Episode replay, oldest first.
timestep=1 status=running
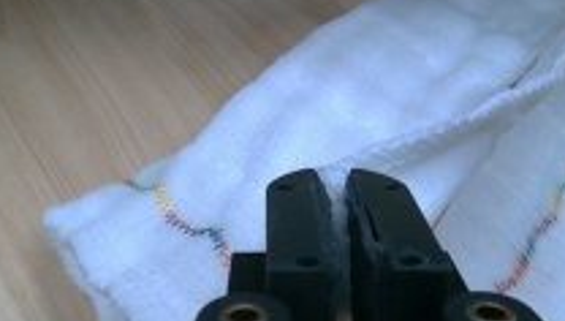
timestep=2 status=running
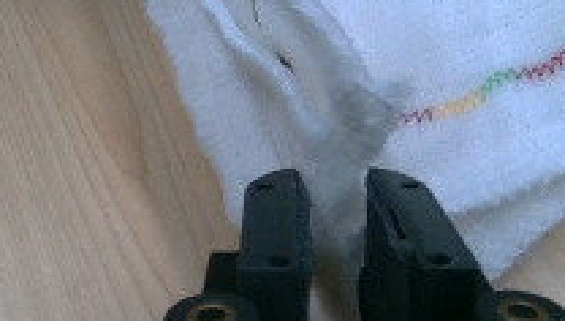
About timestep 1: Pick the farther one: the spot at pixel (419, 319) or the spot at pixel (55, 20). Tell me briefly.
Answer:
The spot at pixel (55, 20).
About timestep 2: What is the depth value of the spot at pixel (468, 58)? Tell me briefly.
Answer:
Maybe 14.2 cm.
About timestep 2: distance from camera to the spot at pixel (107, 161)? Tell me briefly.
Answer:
Around 15.1 cm.
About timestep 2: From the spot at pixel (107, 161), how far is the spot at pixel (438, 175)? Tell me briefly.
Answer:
My estimate is 8.2 cm.
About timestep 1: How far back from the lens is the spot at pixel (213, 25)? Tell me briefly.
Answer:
25.9 cm, roughly.
